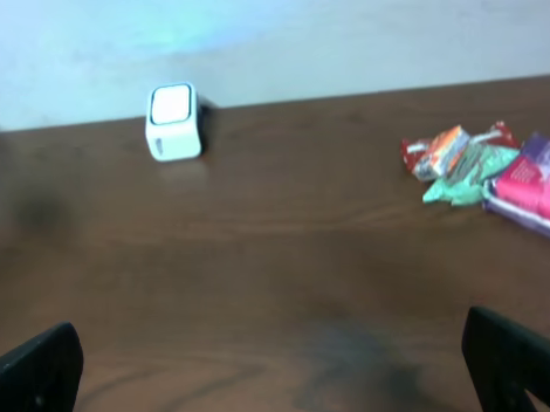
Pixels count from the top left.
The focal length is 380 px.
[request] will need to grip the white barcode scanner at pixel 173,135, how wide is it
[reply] 9.0 centimetres
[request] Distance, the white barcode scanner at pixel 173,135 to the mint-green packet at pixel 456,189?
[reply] 42.9 centimetres
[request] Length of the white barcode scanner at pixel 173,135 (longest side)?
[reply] 13.5 centimetres
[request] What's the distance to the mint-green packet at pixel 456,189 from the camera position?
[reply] 48.4 centimetres
